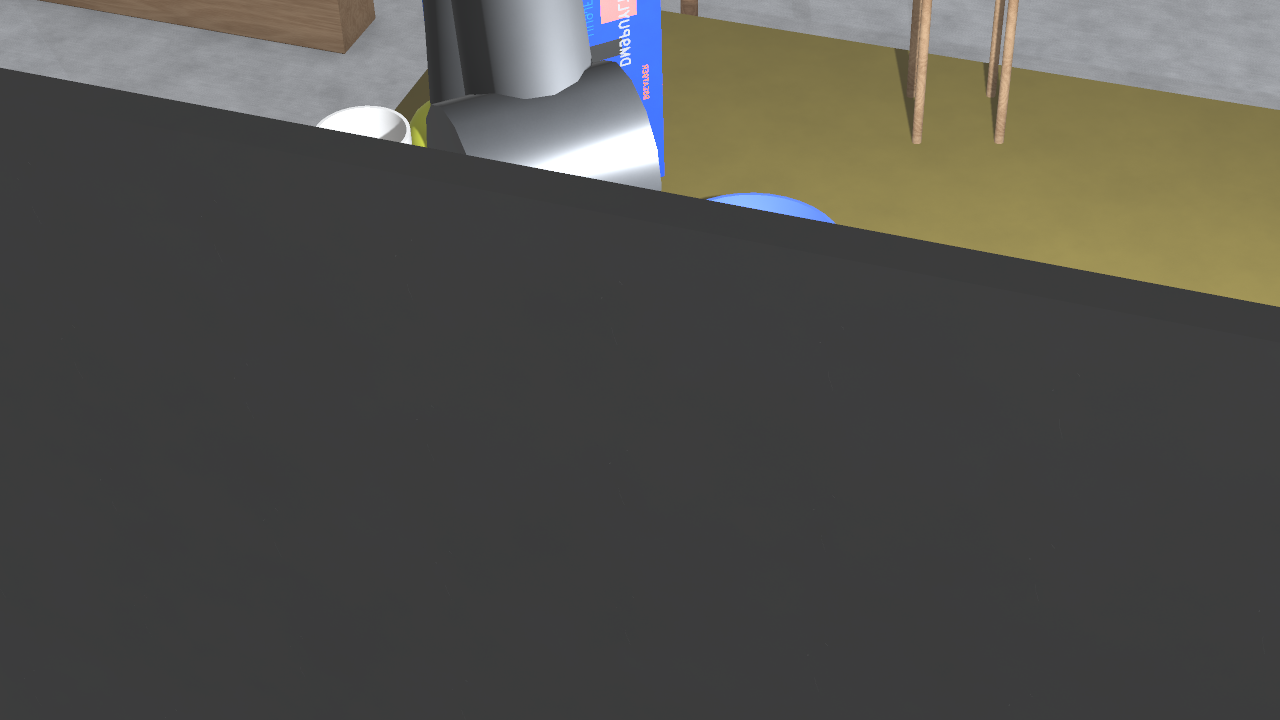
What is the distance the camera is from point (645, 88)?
168.7cm

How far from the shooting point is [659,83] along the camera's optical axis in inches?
66.54

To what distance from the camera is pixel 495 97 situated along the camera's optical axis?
100.1cm

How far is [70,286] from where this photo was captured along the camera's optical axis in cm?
90.8

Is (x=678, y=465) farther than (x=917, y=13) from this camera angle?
No

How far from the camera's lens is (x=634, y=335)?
80.8 cm

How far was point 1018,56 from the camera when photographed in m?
3.216

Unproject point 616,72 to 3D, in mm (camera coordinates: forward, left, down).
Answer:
(1016, 12, -144)

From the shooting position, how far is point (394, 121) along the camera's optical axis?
66.68 inches

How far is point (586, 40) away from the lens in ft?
3.364

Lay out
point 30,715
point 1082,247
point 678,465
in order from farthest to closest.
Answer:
point 1082,247, point 30,715, point 678,465

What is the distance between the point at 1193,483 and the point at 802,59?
1180 millimetres

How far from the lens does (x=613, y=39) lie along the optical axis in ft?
5.388

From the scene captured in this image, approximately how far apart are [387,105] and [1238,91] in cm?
131.2

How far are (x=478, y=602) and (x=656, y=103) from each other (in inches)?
32.48

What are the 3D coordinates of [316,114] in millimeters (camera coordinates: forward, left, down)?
(3143, 500, -379)

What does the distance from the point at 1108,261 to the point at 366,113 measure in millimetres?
623

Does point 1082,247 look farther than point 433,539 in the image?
Yes

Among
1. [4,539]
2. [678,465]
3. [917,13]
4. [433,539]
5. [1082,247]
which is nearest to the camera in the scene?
[678,465]

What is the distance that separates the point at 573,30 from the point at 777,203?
0.663 m

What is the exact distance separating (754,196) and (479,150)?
0.708 meters

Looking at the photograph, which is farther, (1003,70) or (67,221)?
(1003,70)

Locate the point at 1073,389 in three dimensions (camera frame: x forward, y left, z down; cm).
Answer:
(75.0, -16.0, 1.1)
